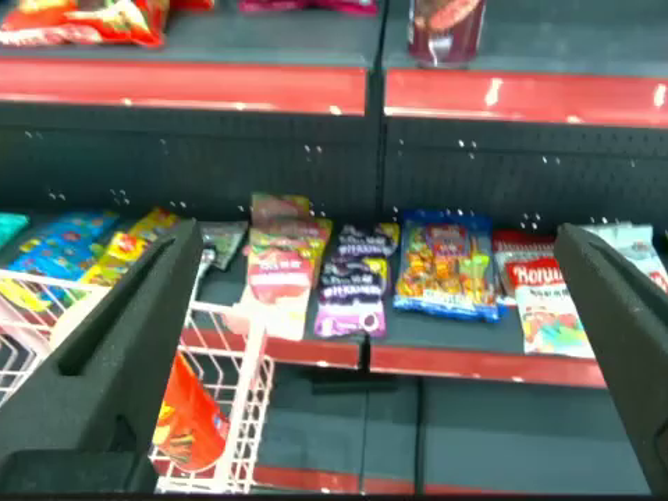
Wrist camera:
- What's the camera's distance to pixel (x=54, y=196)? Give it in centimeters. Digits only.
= 93.1
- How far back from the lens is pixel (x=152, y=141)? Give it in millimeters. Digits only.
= 818
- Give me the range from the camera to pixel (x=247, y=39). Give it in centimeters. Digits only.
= 46.1
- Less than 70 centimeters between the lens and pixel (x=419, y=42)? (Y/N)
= Y
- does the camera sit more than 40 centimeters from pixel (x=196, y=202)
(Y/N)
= Y
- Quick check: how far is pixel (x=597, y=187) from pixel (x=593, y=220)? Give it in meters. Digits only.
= 0.074
